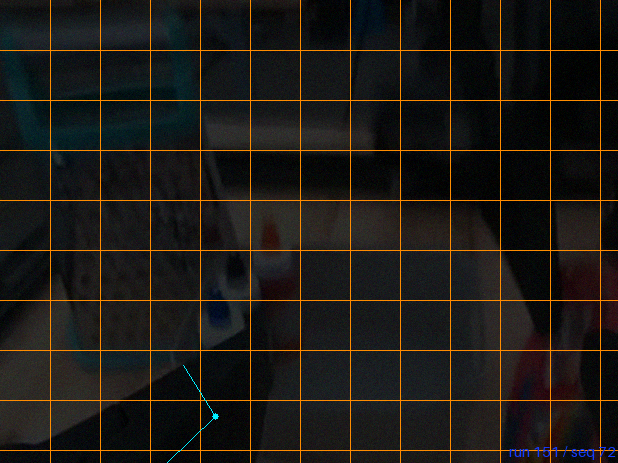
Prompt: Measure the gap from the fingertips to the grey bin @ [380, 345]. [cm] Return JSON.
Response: {"estimate_cm": 38.3}

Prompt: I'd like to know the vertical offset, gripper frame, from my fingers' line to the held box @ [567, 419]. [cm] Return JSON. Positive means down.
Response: {"down_cm": 7.0}

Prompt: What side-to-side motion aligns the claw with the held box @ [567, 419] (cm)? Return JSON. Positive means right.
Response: {"right_cm": 5.6}

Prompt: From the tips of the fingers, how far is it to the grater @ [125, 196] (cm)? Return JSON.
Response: {"estimate_cm": 35.6}

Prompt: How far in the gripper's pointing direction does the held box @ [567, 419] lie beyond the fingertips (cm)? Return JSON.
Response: {"estimate_cm": 8.2}

